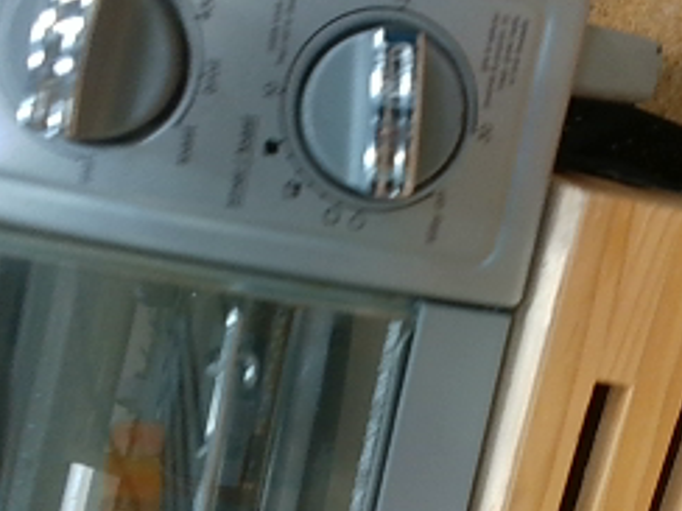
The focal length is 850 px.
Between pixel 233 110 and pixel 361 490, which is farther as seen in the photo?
pixel 361 490

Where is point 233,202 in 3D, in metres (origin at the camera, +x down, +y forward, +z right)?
(-0.012, 0.188, -0.024)

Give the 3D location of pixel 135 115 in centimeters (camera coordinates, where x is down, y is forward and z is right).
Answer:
(-2.9, 17.8, -4.2)

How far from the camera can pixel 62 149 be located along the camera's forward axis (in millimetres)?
184

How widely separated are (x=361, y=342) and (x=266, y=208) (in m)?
0.040

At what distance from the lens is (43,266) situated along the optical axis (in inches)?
7.63

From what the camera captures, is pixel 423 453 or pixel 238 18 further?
pixel 423 453

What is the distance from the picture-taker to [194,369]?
0.663 ft

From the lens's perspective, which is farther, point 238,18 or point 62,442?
point 62,442

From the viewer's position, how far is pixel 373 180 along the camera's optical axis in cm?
17.7

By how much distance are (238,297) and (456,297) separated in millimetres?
51

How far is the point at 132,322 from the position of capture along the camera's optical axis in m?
0.198

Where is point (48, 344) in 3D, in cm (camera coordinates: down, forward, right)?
(2.0, 19.8, -6.7)

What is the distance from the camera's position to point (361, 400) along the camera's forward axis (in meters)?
0.206

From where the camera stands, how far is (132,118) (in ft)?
0.585

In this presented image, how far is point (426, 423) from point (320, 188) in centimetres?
6.4

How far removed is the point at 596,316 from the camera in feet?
0.655

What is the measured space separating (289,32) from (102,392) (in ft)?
0.305

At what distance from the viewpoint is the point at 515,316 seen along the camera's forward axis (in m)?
0.204

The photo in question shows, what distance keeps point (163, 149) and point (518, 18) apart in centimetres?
8.2
